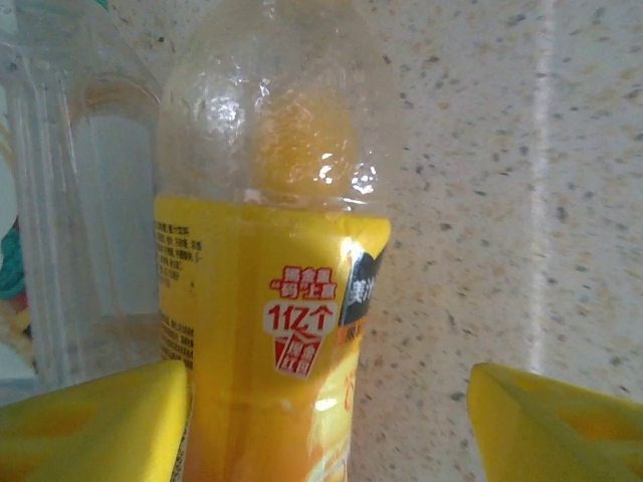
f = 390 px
The distance between the lens and pixel (x=447, y=119) is 129mm.
Looking through the camera, the orange plastic bottle at (x=271, y=331) is about 84mm away.
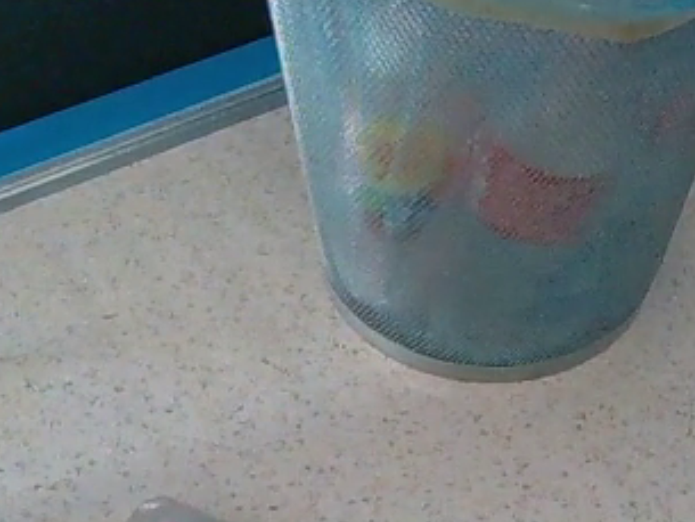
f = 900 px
The distance between the lens and pixel (x=438, y=406) is 510mm.
Looking through the camera, the bin at (x=509, y=160) is about 363mm away.
